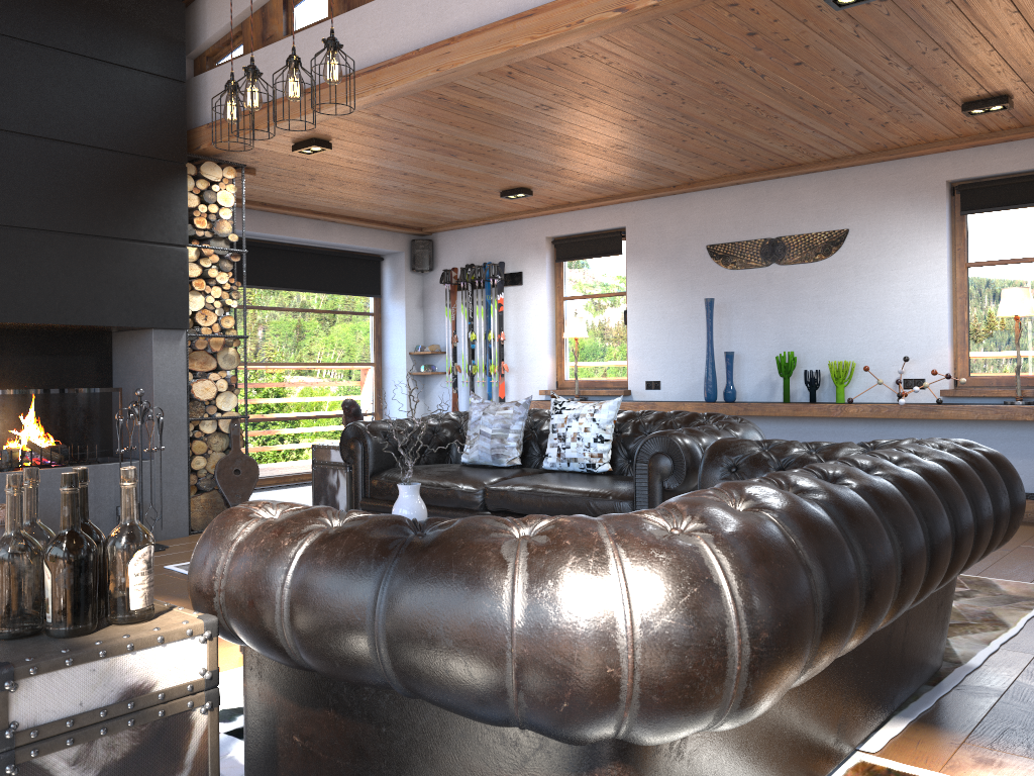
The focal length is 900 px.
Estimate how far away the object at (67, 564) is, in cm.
160.3
